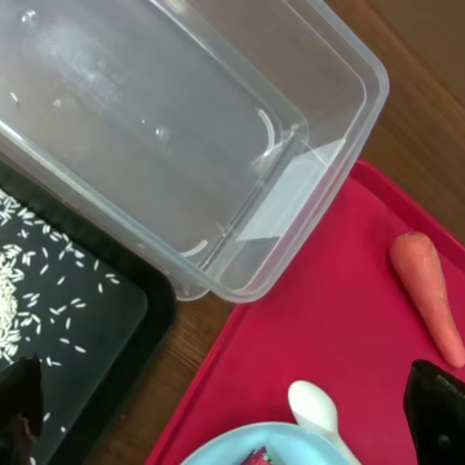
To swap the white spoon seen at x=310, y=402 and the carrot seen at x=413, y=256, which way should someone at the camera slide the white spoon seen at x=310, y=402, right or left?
Right
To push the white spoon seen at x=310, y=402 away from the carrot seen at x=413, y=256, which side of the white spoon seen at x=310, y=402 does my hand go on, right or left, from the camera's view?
Right
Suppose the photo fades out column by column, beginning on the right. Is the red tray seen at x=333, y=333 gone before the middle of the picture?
Yes
